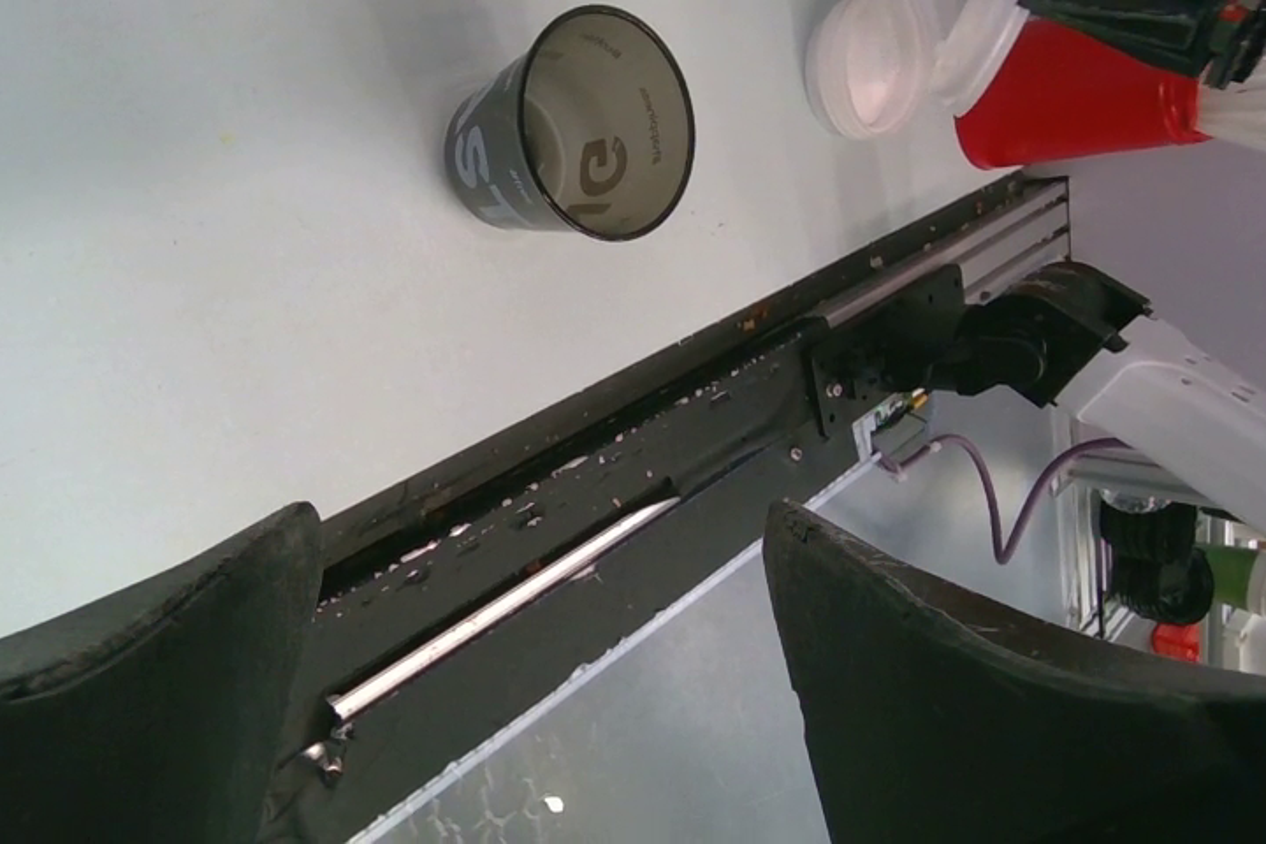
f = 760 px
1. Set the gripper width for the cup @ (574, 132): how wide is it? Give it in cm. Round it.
10
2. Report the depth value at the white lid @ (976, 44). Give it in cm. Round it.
41
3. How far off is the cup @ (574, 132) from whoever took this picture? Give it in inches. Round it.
14
